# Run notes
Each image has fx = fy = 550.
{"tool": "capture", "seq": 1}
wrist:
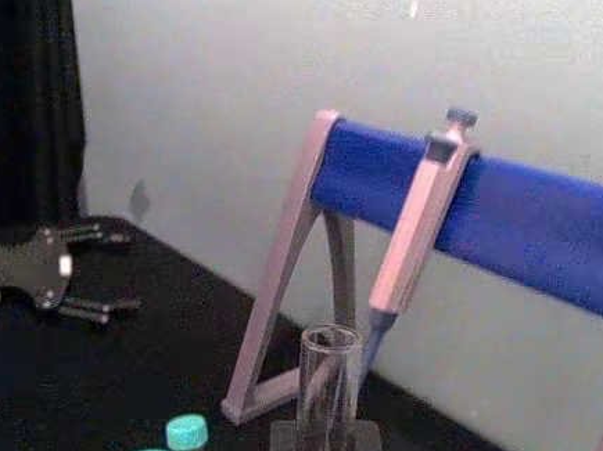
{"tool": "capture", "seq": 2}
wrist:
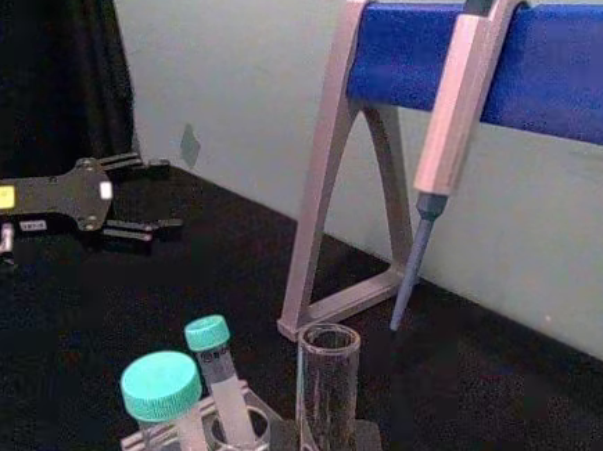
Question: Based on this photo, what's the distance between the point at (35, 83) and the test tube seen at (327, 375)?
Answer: 102.9 cm.

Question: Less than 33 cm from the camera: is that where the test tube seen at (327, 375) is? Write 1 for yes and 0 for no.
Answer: 1

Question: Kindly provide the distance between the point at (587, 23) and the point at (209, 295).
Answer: 40.2 cm.

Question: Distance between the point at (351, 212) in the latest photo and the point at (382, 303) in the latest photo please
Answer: 14.9 cm.

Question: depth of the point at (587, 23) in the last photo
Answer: 29.1 cm.

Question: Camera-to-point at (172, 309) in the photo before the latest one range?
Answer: 67.3 cm.

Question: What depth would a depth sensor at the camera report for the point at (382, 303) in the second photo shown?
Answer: 53.3 cm.

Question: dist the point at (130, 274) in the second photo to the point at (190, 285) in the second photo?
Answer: 7.6 cm.

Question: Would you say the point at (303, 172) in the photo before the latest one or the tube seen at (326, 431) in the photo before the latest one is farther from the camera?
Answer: The point at (303, 172) in the photo before the latest one.

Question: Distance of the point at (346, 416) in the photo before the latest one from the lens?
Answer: 14.1 cm.

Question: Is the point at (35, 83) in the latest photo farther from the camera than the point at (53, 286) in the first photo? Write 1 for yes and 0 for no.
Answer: 1

